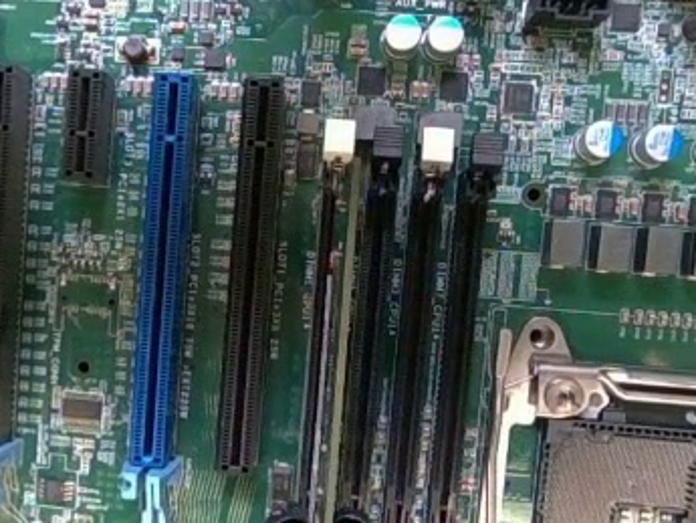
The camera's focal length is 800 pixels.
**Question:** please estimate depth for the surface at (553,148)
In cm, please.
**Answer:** Approx. 18.9 cm

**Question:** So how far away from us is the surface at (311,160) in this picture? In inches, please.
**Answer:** Approx. 7.4 in

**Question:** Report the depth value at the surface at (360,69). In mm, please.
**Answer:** Approx. 188 mm

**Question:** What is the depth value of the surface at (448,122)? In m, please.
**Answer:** Approx. 0.186 m

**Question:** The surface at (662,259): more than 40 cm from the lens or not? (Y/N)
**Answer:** N

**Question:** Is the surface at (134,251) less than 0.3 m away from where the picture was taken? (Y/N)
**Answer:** Y

